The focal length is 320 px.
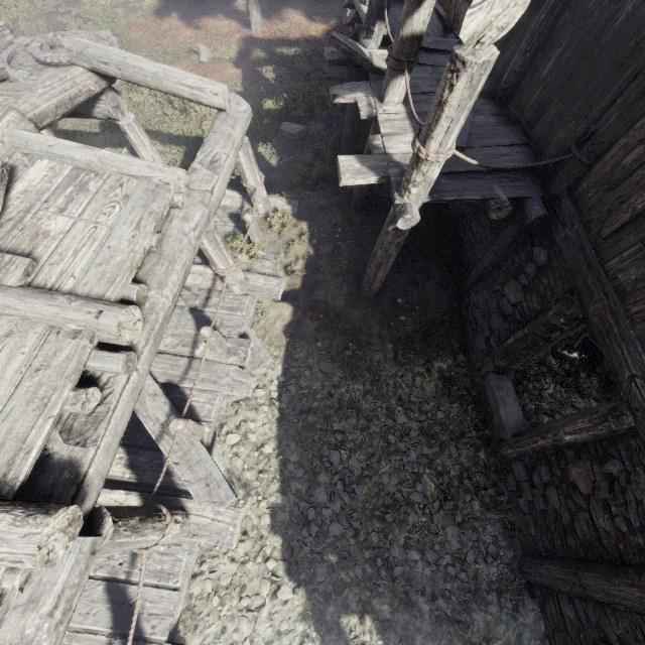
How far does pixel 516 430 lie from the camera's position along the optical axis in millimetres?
5672

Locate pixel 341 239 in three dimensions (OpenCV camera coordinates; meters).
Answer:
(0.43, -1.94, 7.52)

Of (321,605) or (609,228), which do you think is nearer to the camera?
(609,228)

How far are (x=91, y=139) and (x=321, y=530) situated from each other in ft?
39.3

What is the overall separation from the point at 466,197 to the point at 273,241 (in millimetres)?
4281

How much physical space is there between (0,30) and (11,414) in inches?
733

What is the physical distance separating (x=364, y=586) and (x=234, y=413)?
3.87 metres

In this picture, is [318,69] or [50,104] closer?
[50,104]

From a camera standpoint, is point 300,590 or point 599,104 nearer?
point 599,104

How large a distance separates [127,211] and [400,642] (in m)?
7.81

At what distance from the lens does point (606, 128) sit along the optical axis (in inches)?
151

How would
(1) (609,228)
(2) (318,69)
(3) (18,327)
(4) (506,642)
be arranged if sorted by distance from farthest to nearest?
1. (2) (318,69)
2. (4) (506,642)
3. (1) (609,228)
4. (3) (18,327)

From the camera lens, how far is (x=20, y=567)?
2.29 m

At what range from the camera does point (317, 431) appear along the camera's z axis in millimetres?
6578

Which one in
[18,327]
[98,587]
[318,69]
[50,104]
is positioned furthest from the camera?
[318,69]

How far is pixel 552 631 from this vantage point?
4695mm

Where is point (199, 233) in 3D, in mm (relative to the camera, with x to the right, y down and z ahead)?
(-1785, -1290, 4664)

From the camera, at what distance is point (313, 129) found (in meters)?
9.77

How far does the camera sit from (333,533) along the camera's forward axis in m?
5.95

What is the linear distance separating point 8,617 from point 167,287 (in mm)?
3096

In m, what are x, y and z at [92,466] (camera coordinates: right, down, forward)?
(-2.14, 1.34, 3.00)

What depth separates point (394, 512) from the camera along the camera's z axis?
6.12 meters

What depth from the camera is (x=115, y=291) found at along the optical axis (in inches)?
135
